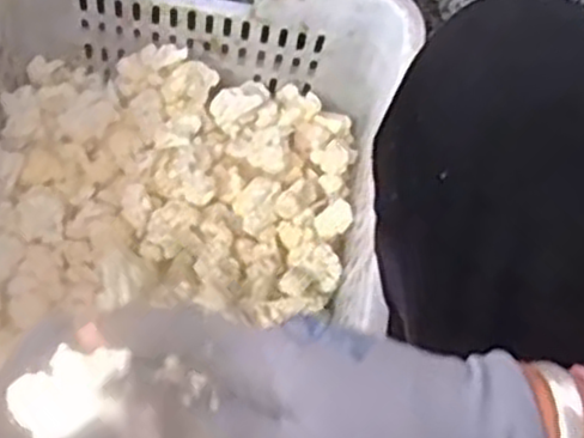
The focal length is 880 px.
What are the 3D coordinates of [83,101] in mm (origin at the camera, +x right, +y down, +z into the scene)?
(-184, -104, 773)

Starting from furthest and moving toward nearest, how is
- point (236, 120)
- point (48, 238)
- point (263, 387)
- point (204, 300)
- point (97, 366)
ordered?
1. point (236, 120)
2. point (48, 238)
3. point (204, 300)
4. point (97, 366)
5. point (263, 387)

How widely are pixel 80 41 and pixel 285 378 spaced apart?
23.90 inches

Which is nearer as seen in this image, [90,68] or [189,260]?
[189,260]

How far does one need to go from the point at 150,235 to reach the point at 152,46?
188 millimetres

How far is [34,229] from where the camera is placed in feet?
2.382

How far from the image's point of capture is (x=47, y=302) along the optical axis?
2.263ft

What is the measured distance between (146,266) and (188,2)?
22.9cm

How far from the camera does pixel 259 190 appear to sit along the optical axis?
0.749 meters

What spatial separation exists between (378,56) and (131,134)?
22.1 centimetres

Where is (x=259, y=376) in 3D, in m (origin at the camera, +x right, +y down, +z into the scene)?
(-0.012, 0.057, 0.317)

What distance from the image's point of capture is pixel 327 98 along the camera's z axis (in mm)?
853

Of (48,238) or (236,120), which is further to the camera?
(236,120)

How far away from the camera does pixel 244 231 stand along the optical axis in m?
0.756

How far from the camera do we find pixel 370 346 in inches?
12.75

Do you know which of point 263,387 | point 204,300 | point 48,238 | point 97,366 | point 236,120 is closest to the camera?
point 263,387

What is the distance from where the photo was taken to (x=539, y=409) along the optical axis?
31.0 cm

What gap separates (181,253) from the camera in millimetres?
758

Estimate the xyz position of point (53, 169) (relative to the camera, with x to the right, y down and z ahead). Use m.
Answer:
(-0.206, -0.044, 0.750)

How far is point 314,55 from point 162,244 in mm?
217

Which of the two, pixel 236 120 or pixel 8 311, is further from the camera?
pixel 236 120

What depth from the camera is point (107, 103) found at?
30.27 inches

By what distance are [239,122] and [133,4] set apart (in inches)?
5.53
